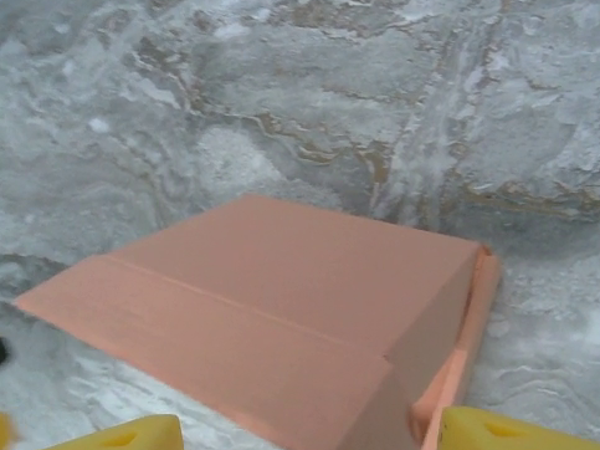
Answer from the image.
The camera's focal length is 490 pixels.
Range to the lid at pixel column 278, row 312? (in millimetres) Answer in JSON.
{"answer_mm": 166}
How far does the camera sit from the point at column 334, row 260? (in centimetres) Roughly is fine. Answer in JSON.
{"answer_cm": 21}
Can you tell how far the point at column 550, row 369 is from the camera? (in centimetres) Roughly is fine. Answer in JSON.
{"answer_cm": 23}
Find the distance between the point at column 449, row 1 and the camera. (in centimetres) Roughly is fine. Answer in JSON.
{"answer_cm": 32}
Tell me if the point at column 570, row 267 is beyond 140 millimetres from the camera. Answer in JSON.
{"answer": true}
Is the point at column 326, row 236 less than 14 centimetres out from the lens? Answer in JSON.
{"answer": false}
